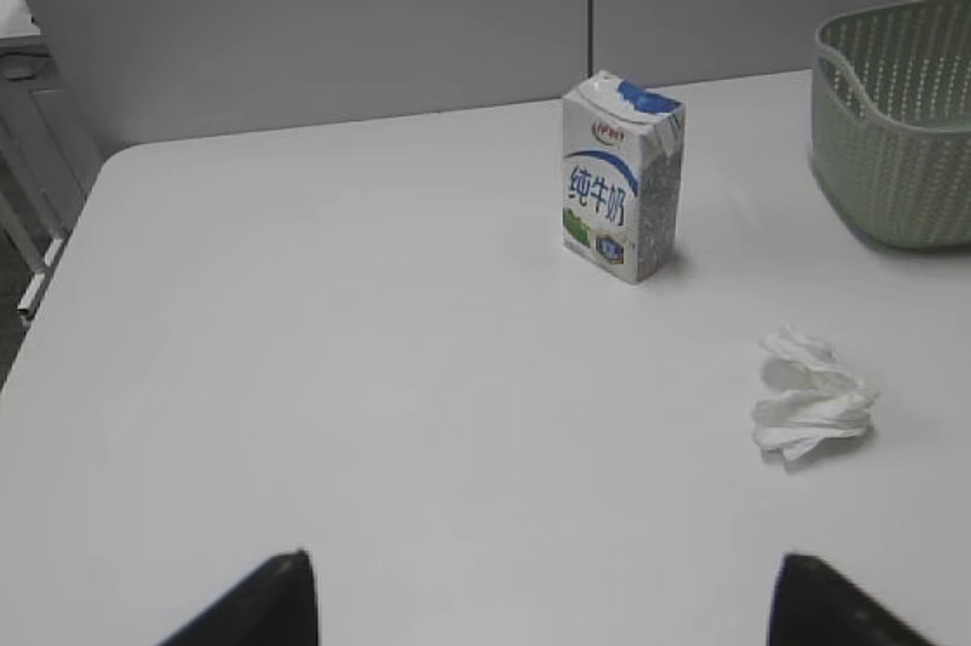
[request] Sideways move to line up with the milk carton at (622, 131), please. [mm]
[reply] Approximately 48 mm right.
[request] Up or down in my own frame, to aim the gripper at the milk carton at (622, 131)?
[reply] It's up.
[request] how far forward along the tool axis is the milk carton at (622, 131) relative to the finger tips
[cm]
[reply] Around 36.7 cm to go.
